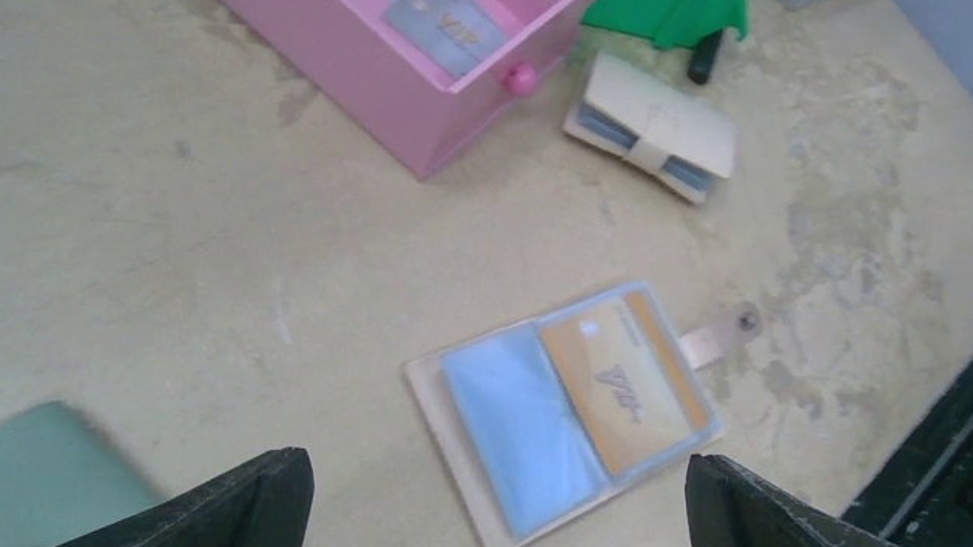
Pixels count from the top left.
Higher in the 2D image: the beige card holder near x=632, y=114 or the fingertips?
the beige card holder near x=632, y=114
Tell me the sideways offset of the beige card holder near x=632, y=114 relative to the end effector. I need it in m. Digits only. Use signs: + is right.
+0.070
